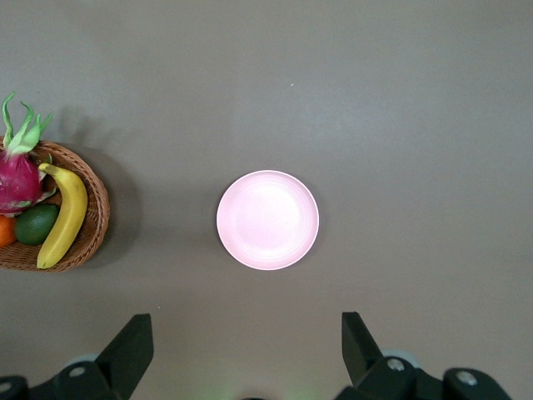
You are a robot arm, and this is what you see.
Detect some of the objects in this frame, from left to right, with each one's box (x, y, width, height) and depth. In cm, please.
1. brown wicker basket: [0, 141, 110, 131]; 61.4 cm
2. orange fruit: [0, 215, 16, 33]; 59.3 cm
3. green avocado: [14, 204, 45, 42]; 58.1 cm
4. yellow banana: [37, 163, 50, 106]; 59.0 cm
5. pink plate: [217, 170, 102, 100]; 63.8 cm

